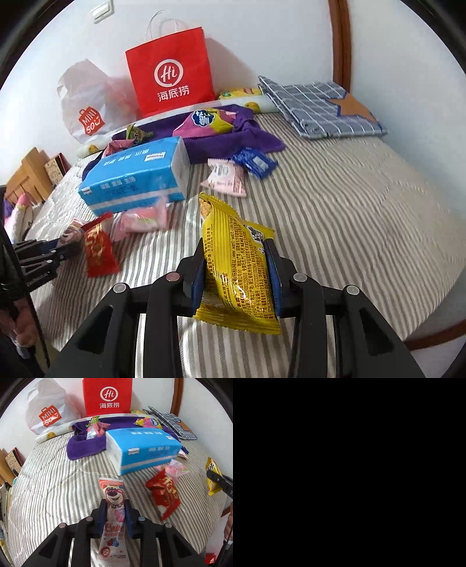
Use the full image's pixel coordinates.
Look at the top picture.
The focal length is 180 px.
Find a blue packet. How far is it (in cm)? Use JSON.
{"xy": [256, 163], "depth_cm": 23.6}
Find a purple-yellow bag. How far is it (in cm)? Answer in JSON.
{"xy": [207, 122], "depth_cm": 28.2}
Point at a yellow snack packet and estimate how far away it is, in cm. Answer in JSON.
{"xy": [233, 256], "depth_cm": 8.8}
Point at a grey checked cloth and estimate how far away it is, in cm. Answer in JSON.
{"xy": [317, 108], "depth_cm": 36.6}
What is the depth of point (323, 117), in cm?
32.6
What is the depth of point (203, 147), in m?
0.264
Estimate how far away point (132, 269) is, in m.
0.151
